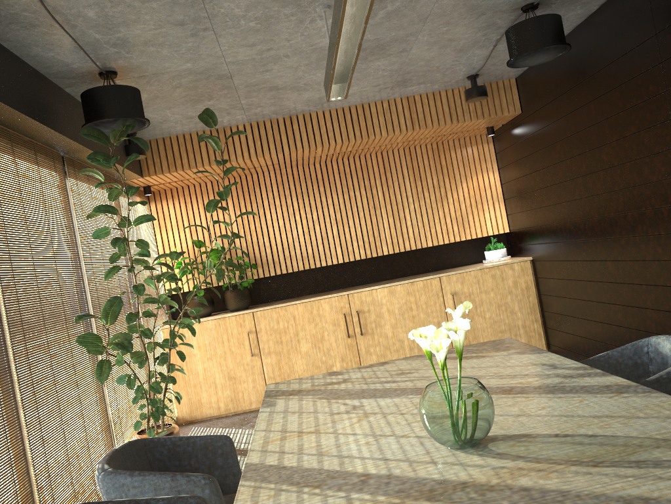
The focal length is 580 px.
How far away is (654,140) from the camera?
4.71 m

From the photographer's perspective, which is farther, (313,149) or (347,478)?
(313,149)

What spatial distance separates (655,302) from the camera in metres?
5.09

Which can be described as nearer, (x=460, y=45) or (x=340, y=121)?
(x=460, y=45)

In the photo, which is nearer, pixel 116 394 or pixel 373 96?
pixel 116 394

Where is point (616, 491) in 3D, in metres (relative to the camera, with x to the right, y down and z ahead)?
(0.82, 0.70, 1.70)

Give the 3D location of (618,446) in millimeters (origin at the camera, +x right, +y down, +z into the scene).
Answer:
(980, 672, 2009)

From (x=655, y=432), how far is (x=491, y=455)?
0.58m

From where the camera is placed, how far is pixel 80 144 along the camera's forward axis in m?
4.92

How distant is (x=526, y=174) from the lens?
24.0 feet

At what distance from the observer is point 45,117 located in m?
4.28

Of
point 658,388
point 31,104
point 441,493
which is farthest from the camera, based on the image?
point 31,104

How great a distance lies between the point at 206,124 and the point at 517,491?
441 centimetres

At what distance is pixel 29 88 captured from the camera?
4.08 meters

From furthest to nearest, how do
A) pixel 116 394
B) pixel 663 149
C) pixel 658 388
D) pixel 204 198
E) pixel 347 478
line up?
pixel 204 198
pixel 116 394
pixel 663 149
pixel 658 388
pixel 347 478

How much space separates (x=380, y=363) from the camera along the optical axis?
13.8ft

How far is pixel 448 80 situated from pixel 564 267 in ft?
8.33

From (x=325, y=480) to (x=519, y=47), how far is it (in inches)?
152

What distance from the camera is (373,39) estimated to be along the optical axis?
16.2 feet

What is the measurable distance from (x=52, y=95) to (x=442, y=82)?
414 cm

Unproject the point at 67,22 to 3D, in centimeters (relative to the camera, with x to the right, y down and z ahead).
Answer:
(-168, -144, 365)

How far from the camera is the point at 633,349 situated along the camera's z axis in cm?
354

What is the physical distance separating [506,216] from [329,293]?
9.06 ft
